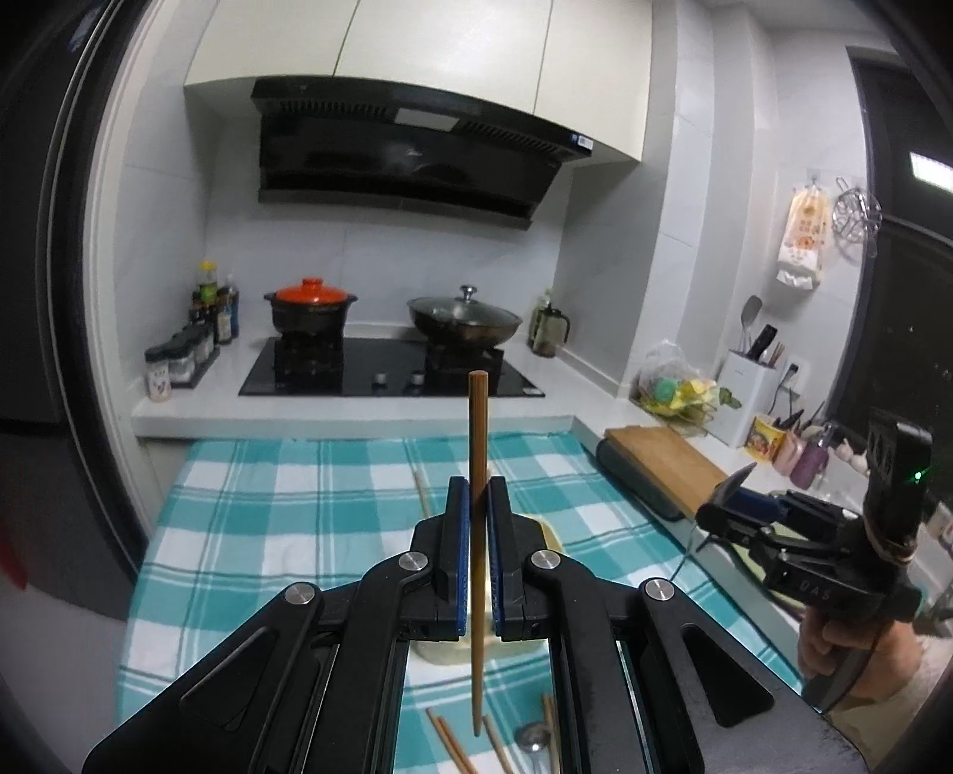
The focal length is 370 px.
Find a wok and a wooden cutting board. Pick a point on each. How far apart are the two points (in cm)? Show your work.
Wok: at (461, 321), depth: about 88.5 cm
Wooden cutting board: at (686, 477), depth: about 63.0 cm
Gap in the image plane: about 56.6 cm
Depth gap = 88.5 - 63.0 = 25.5 cm
Total distance = sqrt(gap in the image plane^2 + depth gap^2) = sqrt(56.6^2 + 25.5^2) = 62.1 cm
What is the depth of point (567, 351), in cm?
127.0
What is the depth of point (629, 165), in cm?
90.7
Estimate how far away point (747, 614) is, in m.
0.38
